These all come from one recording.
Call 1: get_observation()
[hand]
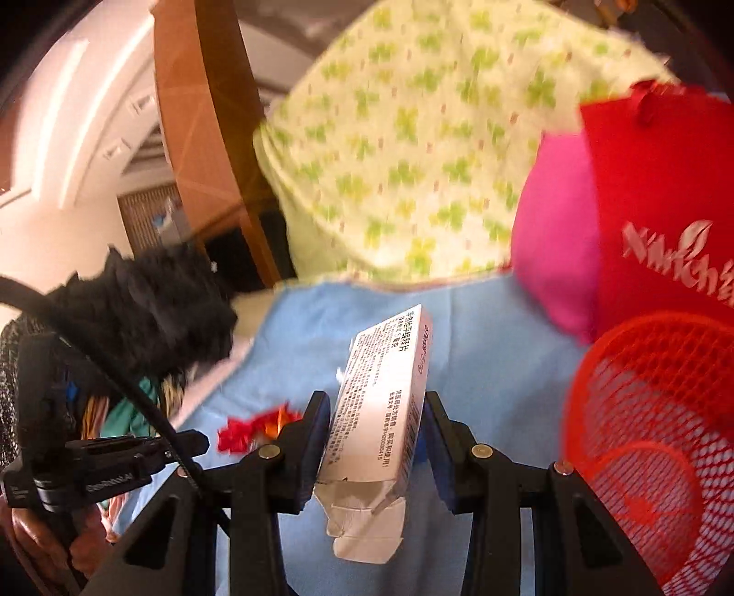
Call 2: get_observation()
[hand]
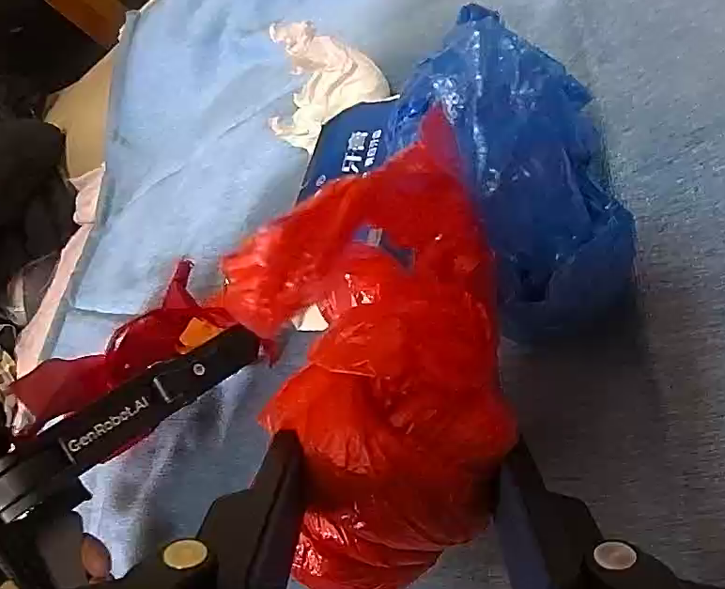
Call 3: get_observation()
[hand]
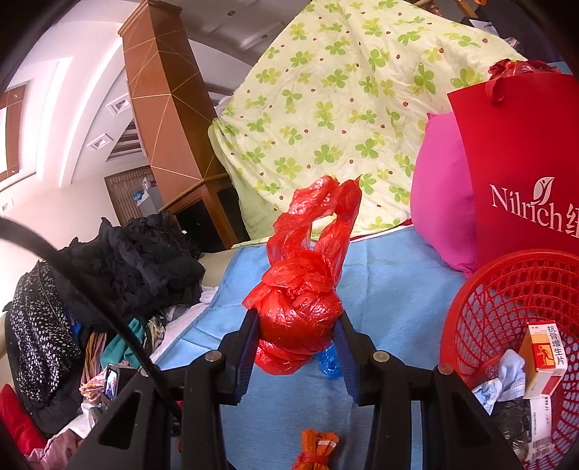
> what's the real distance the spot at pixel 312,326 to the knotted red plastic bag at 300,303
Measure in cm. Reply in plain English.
The direct distance between the spot at pixel 312,326 and the knotted red plastic bag at 300,303 works out to 1.3 cm.
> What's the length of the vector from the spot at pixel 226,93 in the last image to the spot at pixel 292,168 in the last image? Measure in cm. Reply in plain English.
The distance of the spot at pixel 226,93 in the last image from the spot at pixel 292,168 in the last image is about 365.2 cm.
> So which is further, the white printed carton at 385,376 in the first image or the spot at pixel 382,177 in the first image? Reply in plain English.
Comparing the white printed carton at 385,376 in the first image with the spot at pixel 382,177 in the first image, the object at greater depth is the spot at pixel 382,177 in the first image.
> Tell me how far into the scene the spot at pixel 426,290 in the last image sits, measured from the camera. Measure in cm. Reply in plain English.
The camera is separated from the spot at pixel 426,290 in the last image by 35.5 cm.
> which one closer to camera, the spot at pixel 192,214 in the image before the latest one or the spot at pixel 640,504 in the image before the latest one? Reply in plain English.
Of the spot at pixel 192,214 in the image before the latest one and the spot at pixel 640,504 in the image before the latest one, the camera is closer to the spot at pixel 640,504 in the image before the latest one.
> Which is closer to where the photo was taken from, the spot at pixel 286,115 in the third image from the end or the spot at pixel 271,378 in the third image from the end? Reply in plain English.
Of the spot at pixel 286,115 in the third image from the end and the spot at pixel 271,378 in the third image from the end, the one in front from the camera's view is the spot at pixel 271,378 in the third image from the end.
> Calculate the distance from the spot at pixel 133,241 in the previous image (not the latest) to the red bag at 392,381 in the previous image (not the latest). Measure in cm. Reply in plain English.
Measured in 3D, the distance from the spot at pixel 133,241 in the previous image (not the latest) to the red bag at 392,381 in the previous image (not the latest) is 40.6 cm.
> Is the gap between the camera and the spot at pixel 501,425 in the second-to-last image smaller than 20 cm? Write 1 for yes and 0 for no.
1
